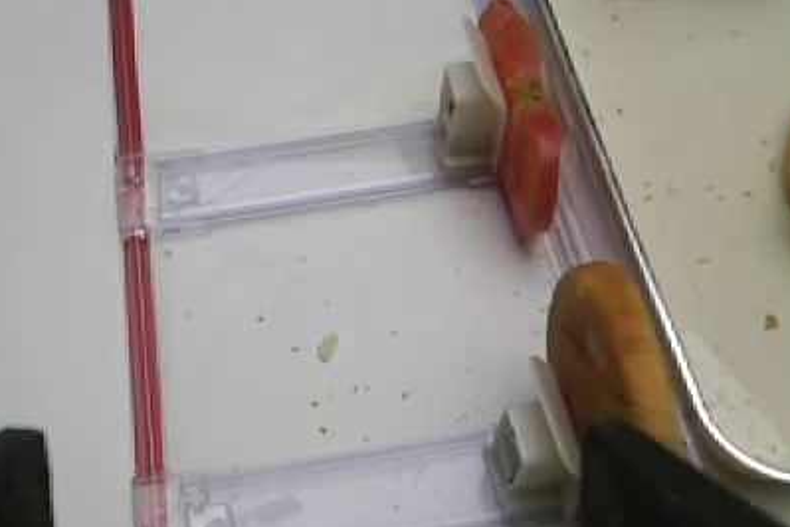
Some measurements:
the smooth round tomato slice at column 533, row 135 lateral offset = 3.2 inches right.
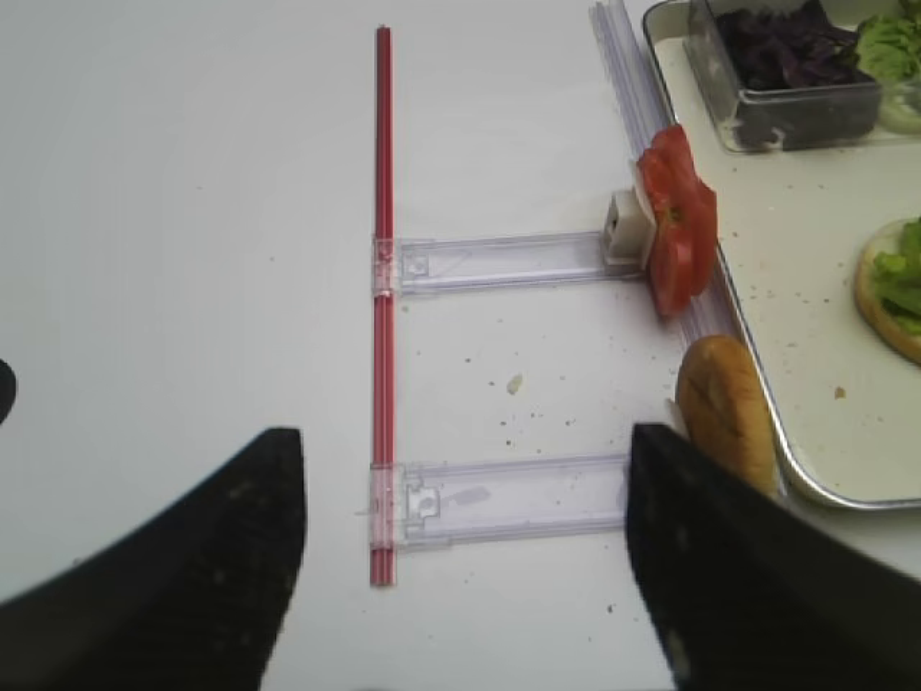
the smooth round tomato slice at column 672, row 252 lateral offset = 4.2 inches right.
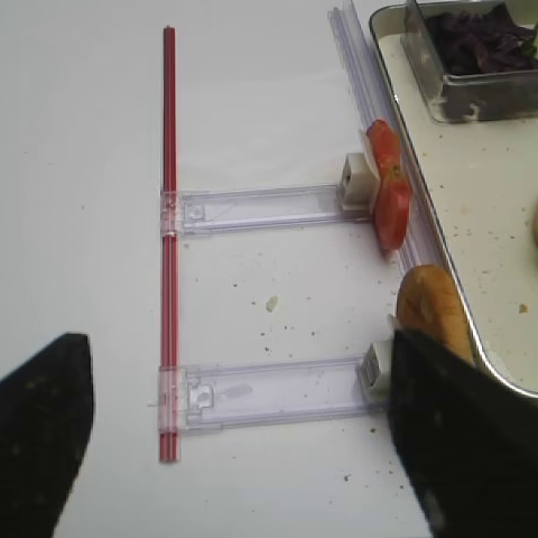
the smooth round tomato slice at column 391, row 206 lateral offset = 3.9 inches right.
